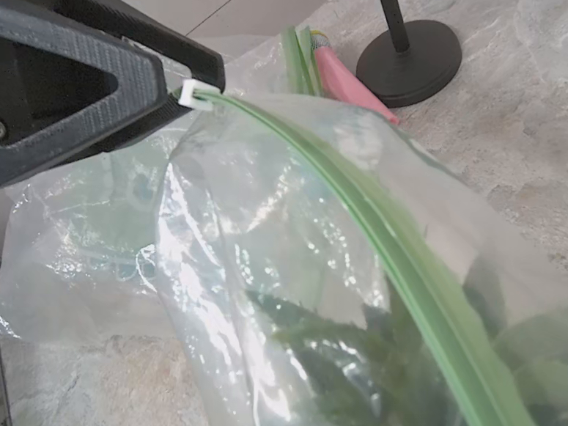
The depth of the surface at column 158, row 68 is 16 cm.
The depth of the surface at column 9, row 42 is 18 cm.
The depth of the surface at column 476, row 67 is 49 cm.
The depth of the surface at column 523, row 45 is 47 cm.
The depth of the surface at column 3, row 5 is 17 cm.
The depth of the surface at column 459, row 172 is 42 cm.
